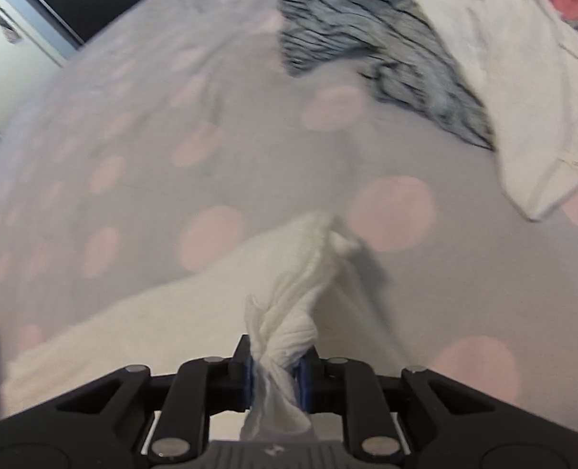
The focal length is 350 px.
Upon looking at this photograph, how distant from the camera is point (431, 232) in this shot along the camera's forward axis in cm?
26.3

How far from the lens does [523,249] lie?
226mm

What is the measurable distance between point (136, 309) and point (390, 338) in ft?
0.714

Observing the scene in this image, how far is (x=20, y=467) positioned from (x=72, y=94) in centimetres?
112.1

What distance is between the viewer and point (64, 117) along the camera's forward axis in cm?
78.7

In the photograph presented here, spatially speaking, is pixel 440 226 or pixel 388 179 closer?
pixel 440 226

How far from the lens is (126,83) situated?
2.217 feet

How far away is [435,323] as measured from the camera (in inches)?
9.04

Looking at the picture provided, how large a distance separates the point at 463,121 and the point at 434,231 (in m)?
0.110

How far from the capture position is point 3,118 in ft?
6.688

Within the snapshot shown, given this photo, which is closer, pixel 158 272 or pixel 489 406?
pixel 489 406

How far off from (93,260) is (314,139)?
12.28 inches

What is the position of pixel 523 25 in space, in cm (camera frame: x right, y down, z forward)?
(20.8, -18.9, 22.5)

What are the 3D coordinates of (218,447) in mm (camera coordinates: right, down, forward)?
(-12, 37, 54)

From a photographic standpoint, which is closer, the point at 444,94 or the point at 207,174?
the point at 444,94

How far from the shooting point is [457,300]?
0.231 meters

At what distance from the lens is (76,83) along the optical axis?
915 mm
